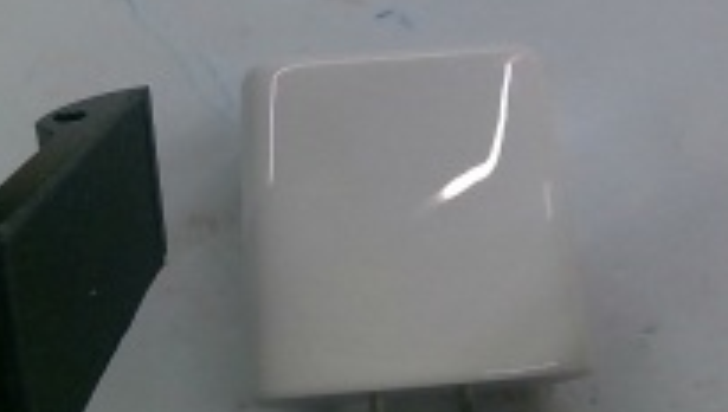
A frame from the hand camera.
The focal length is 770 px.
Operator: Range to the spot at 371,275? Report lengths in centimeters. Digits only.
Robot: 10.8
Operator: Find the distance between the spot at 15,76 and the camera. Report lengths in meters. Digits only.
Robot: 0.144
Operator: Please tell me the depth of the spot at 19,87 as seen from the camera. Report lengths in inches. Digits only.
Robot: 5.6
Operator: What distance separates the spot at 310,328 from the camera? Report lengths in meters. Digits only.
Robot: 0.107
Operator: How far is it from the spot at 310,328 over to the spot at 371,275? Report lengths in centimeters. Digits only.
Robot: 1.1
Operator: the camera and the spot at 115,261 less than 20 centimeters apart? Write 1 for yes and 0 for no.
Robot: 1
